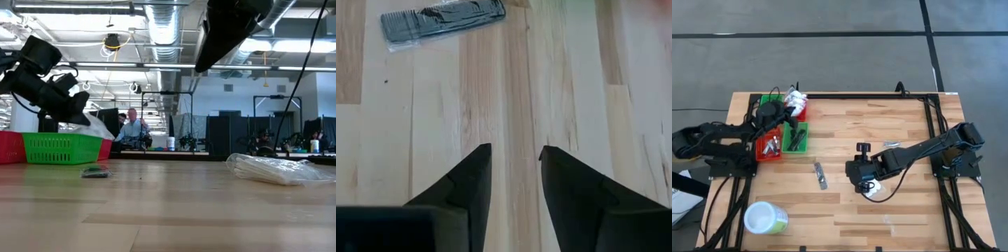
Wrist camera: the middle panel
> Give me the width of the comb seen at (442, 18), please. Answer in millimeters.
34
> Please tell me how long the comb seen at (442, 18) is. Answer in millimeters.
129
